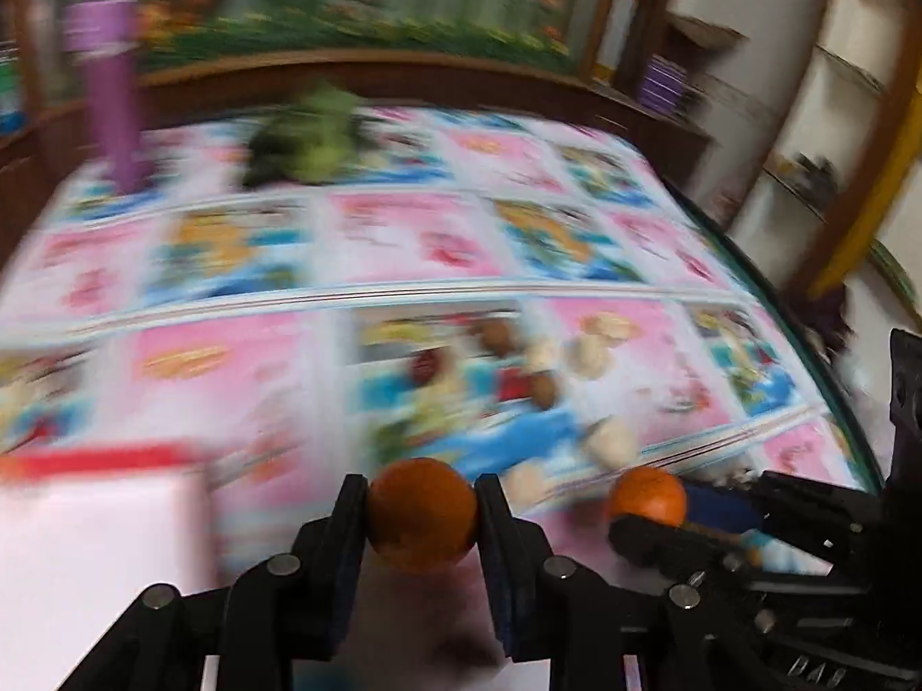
Q: Across, is the small orange fruit near (420,507) bigger than 60 millimetres?
A: Nope
Q: Tell me how far into the scene the small orange fruit near (420,507) sits, measured from the camera. Answer in mm. Roughly is fine.
A: Approximately 104 millimetres
